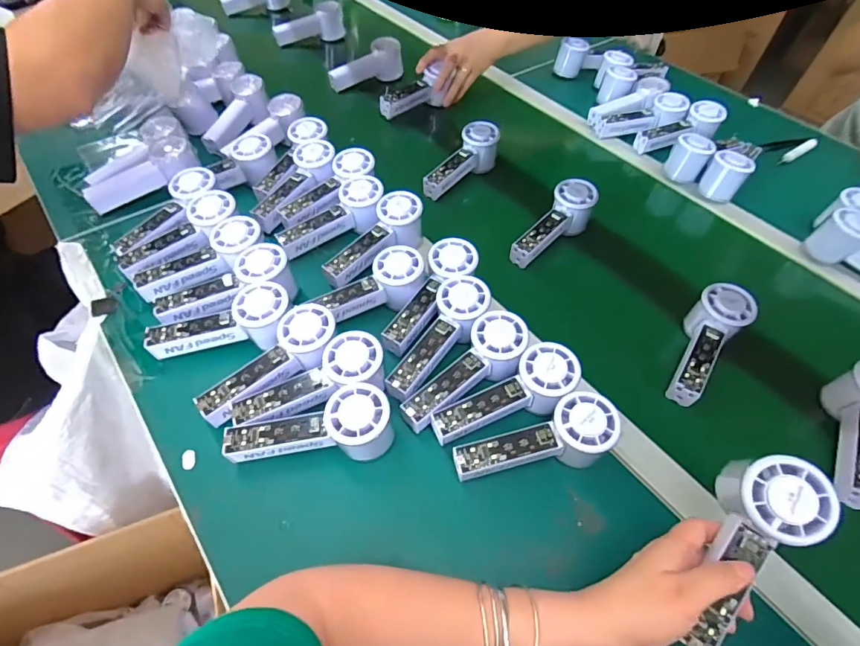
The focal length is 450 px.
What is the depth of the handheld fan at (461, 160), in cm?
69.4
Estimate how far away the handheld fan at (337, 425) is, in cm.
42.3
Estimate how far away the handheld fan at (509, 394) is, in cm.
44.9
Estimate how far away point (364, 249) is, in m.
0.55
